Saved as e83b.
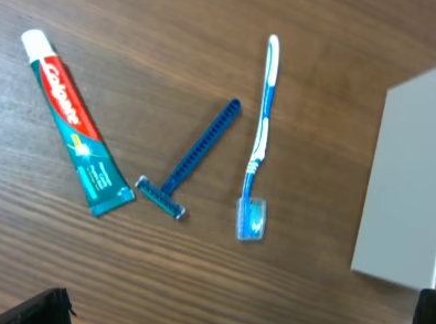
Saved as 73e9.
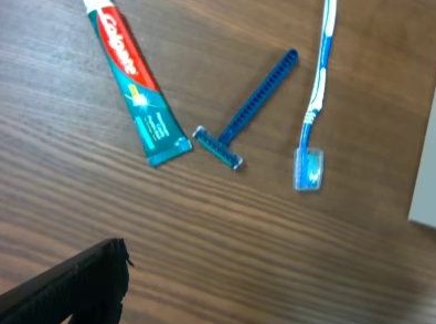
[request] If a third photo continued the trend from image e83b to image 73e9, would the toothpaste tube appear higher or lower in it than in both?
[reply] higher
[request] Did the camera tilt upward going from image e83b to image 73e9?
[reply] no
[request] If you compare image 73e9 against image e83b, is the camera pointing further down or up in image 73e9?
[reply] down
